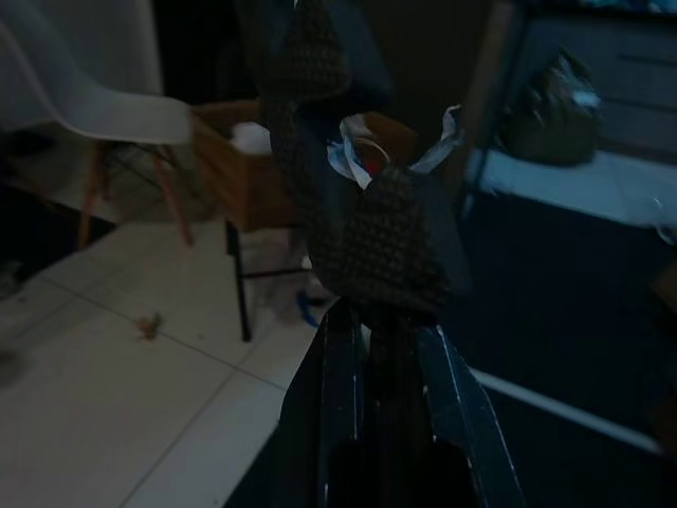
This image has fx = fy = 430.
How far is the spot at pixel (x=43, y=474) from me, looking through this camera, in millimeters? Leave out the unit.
800
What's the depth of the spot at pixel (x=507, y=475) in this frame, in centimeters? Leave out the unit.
6.2
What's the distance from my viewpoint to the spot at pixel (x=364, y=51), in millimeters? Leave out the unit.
102
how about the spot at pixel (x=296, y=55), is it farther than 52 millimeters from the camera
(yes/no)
Yes
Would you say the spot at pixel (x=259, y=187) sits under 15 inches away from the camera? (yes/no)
No
